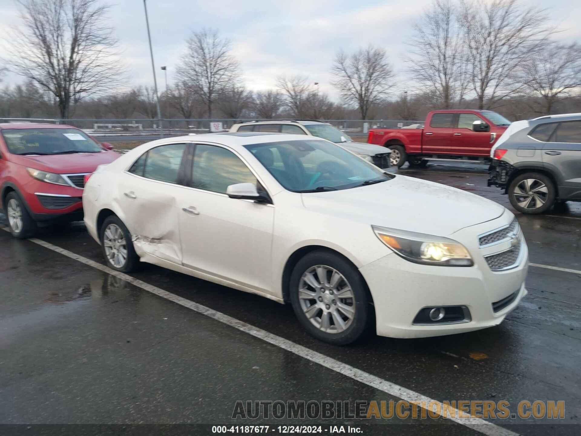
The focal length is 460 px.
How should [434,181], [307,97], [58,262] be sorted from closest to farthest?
1. [58,262]
2. [434,181]
3. [307,97]

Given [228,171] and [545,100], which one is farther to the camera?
[545,100]

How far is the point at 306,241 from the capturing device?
3.58m

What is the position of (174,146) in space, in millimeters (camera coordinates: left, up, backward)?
(1237, 758, -4969)

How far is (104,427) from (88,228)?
3.65 metres

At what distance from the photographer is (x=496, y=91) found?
26.1 meters

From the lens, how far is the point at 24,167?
7.00 meters

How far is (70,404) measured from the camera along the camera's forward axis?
2.98 meters

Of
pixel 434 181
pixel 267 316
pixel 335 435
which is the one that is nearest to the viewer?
pixel 335 435

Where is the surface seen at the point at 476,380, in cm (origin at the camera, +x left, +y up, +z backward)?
(-126, -110, -315)

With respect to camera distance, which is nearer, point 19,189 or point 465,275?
point 465,275

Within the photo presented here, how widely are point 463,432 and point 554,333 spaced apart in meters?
1.61

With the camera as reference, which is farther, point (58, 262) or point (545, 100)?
point (545, 100)

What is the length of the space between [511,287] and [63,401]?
3.22 m

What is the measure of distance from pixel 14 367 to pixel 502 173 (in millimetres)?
8061

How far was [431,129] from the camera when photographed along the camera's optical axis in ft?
50.3

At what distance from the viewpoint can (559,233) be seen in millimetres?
7004

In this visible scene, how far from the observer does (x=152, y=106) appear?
39906mm

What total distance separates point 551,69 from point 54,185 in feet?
85.6

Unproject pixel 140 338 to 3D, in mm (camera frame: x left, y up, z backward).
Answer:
(1251, -1004, -3871)

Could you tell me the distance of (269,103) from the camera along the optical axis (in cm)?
4144

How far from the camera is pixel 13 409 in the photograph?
2.95 metres

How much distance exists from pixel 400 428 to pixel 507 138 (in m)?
7.27
